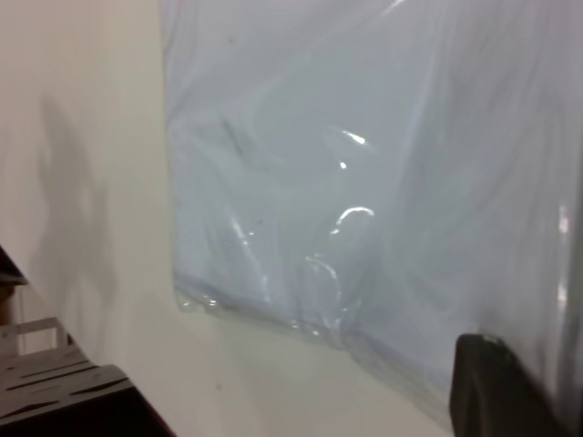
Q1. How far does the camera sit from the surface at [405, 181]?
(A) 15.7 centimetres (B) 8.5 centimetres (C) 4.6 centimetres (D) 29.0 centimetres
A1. (A) 15.7 centimetres

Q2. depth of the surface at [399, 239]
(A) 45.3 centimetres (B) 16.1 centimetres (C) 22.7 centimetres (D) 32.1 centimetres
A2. (B) 16.1 centimetres

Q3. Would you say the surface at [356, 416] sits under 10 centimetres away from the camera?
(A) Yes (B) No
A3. (B) No

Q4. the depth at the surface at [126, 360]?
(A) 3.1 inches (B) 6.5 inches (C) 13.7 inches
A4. (C) 13.7 inches

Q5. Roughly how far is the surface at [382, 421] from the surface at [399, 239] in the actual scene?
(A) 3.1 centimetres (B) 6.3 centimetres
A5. (B) 6.3 centimetres

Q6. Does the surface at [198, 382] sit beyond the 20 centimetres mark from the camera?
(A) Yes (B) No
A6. (A) Yes

